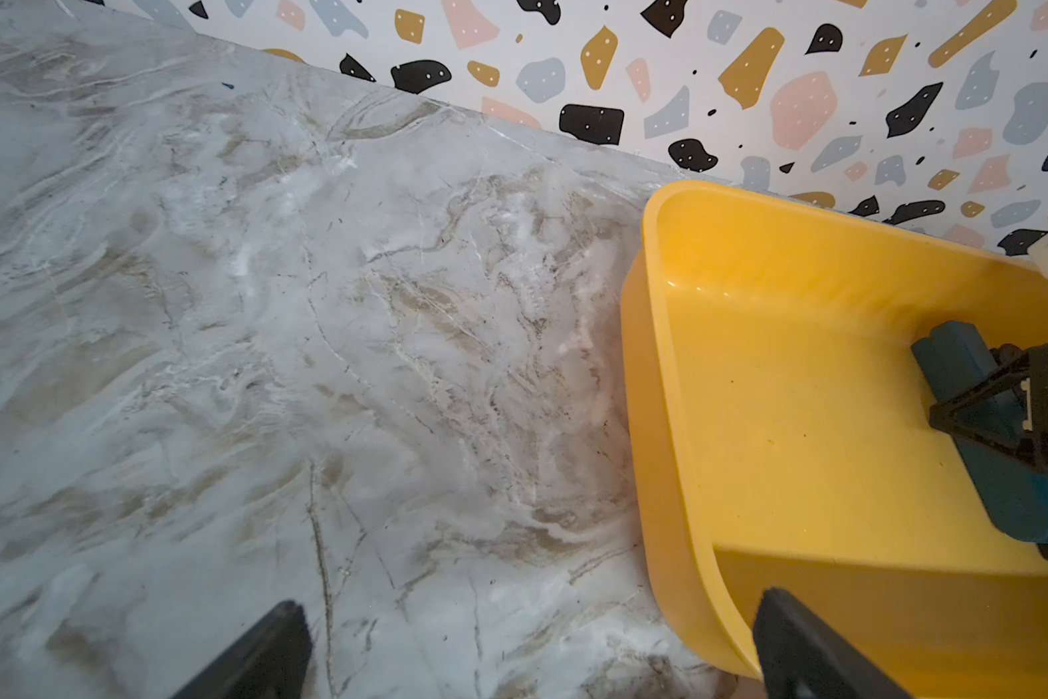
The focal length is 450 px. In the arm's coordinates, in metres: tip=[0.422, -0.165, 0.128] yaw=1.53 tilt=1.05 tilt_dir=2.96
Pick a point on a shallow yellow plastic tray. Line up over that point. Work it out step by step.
Shallow yellow plastic tray: at (804, 487)
Spot straight below the gripper: (457, 645)
Offset right in the picture: about 0.194 m
Offset up in the picture: about 0.075 m
Picture right, in the arm's axes = (cos(yaw), sin(yaw)) = (cos(1.53), sin(1.53)) = (0.041, 0.999)
Picture up, in the arm's axes = (-sin(yaw), cos(yaw)) = (-0.999, 0.041)
Move = offset right * picture right + offset up * picture up = 0.194 * (0.041, 0.999) + 0.075 * (-0.999, 0.041) = (-0.067, 0.197) m
Goal = tip + move = (0.422, -0.165) + (-0.067, 0.197) = (0.355, 0.032) m
Length of the move = sqrt((-0.067)^2 + 0.197^2) = 0.208 m
Lined up before moving (within 0.02 m)? 0.208 >= 0.02, so no
